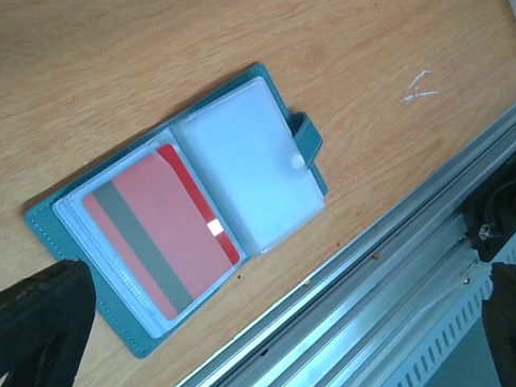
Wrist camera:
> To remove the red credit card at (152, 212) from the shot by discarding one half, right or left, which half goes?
Left.
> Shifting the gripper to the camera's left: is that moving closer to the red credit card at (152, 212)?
Yes.
